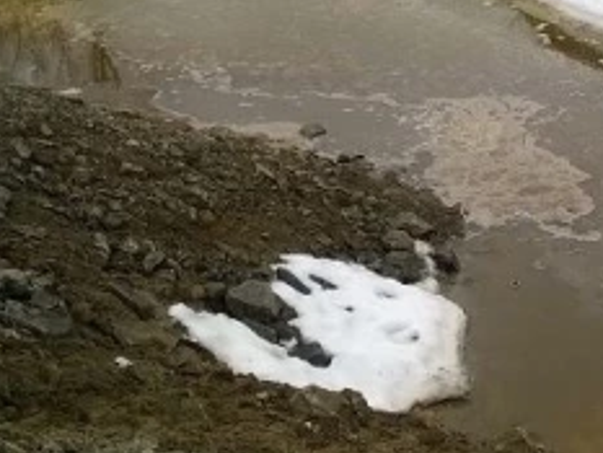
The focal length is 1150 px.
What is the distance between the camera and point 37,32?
1425 cm

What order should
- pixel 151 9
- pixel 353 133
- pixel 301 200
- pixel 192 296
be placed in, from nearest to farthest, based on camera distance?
pixel 192 296 → pixel 301 200 → pixel 353 133 → pixel 151 9

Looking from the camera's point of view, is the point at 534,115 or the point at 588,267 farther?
the point at 534,115

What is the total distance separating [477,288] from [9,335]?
3.46 metres

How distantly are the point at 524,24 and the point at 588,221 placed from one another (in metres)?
5.30

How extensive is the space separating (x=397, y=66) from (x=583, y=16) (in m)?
2.96

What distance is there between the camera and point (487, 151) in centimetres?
1046

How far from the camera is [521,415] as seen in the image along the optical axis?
702cm

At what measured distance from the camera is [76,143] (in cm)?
887

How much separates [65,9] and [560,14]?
6257 millimetres

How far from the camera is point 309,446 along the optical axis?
619cm

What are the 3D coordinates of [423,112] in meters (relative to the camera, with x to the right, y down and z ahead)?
(1.20, -1.13, 11.32)

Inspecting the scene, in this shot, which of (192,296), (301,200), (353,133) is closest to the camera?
(192,296)

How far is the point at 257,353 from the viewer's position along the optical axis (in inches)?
281

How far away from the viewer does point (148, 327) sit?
23.0 ft

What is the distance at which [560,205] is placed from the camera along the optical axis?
9.42m

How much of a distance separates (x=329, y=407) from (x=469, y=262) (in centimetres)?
239

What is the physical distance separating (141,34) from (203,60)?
1283 mm

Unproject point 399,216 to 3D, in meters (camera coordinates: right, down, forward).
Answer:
(0.77, -0.08, 8.97)

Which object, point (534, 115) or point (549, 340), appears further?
point (534, 115)

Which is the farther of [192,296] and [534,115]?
[534,115]

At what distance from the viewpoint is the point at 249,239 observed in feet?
27.1

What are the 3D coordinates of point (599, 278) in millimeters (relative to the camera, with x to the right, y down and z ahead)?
(2210, 393, 8355)
